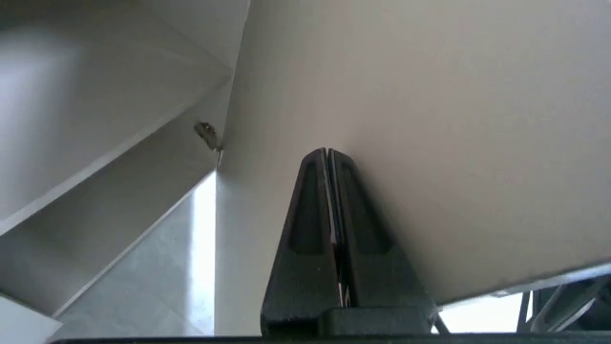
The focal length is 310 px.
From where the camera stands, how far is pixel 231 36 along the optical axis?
1.526 feet

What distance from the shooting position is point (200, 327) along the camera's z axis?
692 millimetres
